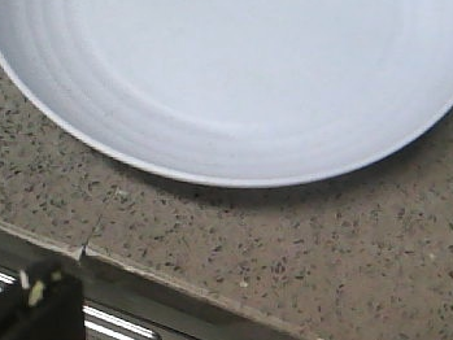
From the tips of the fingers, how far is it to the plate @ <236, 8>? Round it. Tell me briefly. Straight-line range from the fingertips to the plate @ <236, 8>: 21 cm.
